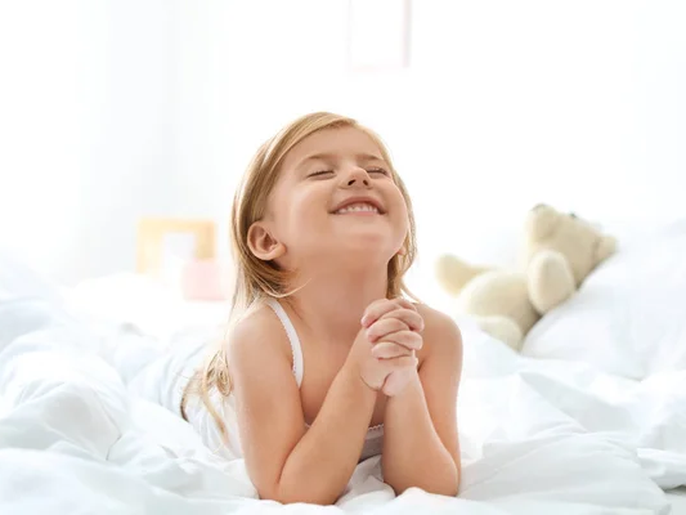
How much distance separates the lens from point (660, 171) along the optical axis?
2222mm

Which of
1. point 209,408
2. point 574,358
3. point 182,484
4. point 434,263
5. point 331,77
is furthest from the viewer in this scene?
point 331,77

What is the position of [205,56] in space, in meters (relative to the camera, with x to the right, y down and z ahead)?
(-0.59, -0.86, 3.76)

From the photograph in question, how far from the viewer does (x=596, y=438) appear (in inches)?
38.5

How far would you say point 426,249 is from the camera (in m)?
2.83

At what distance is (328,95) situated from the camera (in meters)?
3.20

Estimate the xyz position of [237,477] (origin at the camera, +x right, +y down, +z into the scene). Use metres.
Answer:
(-0.12, 0.25, 1.01)

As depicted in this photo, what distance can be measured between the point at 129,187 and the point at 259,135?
622 mm

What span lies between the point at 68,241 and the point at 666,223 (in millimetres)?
2365

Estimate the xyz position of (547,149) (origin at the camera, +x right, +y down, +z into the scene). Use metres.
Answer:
(0.58, -0.30, 2.49)

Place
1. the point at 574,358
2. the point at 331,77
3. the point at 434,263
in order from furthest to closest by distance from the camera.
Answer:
the point at 331,77
the point at 434,263
the point at 574,358

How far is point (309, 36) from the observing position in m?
3.28

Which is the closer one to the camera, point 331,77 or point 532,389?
point 532,389

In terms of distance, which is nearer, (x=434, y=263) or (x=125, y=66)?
(x=434, y=263)

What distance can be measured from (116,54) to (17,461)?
3.09 meters

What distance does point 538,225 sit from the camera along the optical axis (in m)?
2.02

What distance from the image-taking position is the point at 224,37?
368 centimetres

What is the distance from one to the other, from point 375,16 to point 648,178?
1.15m

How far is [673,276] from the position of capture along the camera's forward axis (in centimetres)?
176

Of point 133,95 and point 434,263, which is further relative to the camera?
point 133,95

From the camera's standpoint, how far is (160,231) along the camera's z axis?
134 inches

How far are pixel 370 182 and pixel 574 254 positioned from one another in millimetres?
1059

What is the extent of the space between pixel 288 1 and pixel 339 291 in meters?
2.55
